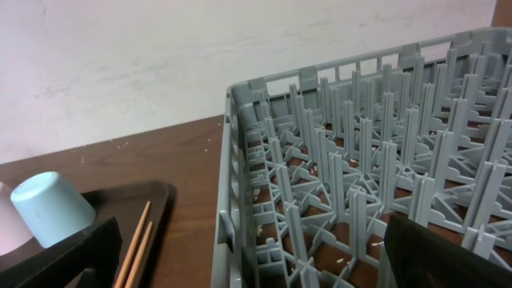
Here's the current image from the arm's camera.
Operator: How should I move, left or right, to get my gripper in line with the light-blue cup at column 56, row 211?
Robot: Left!
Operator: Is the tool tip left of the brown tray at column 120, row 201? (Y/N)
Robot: N.
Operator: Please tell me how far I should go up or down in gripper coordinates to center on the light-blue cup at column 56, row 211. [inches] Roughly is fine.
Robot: Down 6 inches.
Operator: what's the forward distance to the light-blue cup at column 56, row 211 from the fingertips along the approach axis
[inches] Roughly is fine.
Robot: 8 inches.
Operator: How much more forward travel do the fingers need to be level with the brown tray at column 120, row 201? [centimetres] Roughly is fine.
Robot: Approximately 26 centimetres.
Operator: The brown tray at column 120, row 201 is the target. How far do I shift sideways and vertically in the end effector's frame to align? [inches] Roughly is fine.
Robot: Left 8 inches, down 7 inches.
